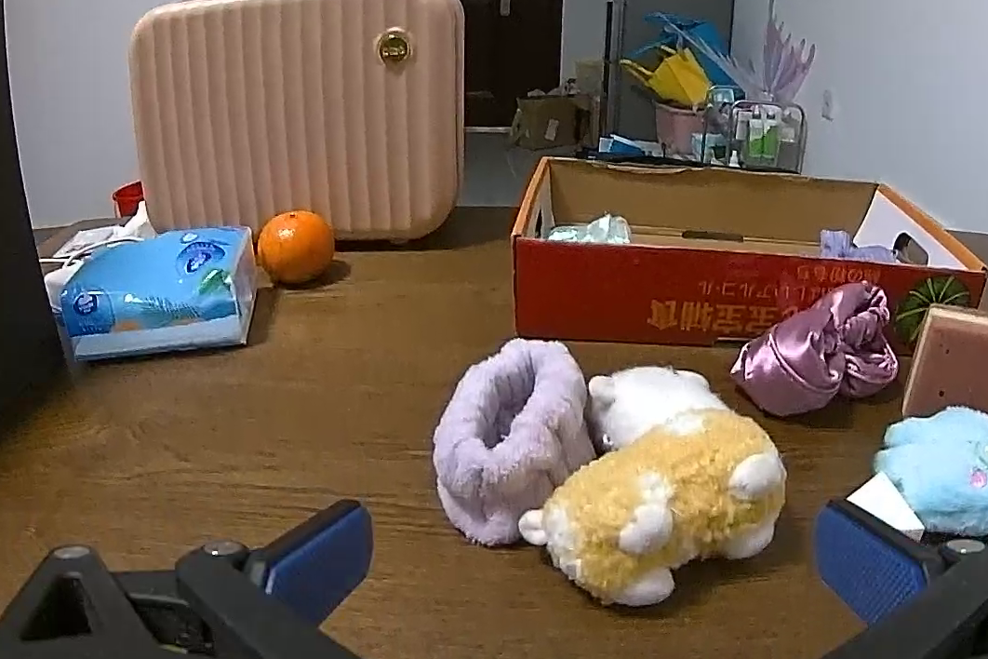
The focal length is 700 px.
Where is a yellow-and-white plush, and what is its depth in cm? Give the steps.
Position in the image: (694, 487)
Edge pixels: (580, 586), (763, 430)
Span in the image = √((763 - 580)² + (586 - 430)²) = 240 px
Physical span ≈ 9.6 cm
Distance = focal length × physical span / span in the image = 700 × 9.6 / 240 = 28.0 cm
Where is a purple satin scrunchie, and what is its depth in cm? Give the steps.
Position in the image: (829, 348)
Edge pixels: (796, 314), (840, 394)
Span in the image = √((840 - 796)² + (394 - 314)²) = 91 px
Physical span ≈ 5.2 cm
Distance = focal length × physical span / span in the image = 700 × 5.2 / 91 = 40.0 cm
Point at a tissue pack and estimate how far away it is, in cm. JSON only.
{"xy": [178, 289], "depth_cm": 40.2}
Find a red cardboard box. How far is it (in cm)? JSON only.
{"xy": [720, 256], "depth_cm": 43.0}
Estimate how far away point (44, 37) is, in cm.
216.3
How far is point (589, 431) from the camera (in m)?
0.34
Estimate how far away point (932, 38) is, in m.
1.31
